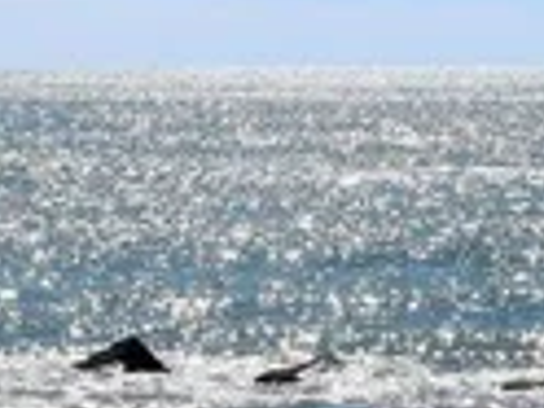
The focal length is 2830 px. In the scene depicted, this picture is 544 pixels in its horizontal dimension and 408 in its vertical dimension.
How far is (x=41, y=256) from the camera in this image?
226ft

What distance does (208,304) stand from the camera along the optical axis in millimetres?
55843

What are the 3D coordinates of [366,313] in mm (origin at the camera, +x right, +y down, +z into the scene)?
(1767, 2066, 53647)

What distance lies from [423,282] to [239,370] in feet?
61.7

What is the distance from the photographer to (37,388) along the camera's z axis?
131ft

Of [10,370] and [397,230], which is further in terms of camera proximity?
[397,230]

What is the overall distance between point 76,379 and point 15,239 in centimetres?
3525

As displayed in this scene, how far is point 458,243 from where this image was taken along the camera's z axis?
73155 mm

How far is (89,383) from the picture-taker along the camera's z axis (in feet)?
132

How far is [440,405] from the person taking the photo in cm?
3811

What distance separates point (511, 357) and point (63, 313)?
11138mm

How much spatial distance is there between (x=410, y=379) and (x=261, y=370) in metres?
2.23

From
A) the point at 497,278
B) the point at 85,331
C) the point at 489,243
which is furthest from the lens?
the point at 489,243

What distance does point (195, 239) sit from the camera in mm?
75238

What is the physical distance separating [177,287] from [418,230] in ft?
65.6

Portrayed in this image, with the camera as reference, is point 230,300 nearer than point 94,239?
Yes

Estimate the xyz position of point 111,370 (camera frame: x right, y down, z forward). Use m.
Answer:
(-2.35, 2.45, 41.54)

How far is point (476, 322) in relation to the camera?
171 ft

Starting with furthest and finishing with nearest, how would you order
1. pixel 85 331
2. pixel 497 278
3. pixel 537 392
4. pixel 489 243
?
pixel 489 243
pixel 497 278
pixel 85 331
pixel 537 392

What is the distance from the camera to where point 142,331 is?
50881 mm

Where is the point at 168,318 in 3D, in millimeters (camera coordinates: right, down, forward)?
(-1936, 2142, 53195)

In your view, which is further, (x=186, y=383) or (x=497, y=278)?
(x=497, y=278)

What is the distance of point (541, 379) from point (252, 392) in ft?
14.8
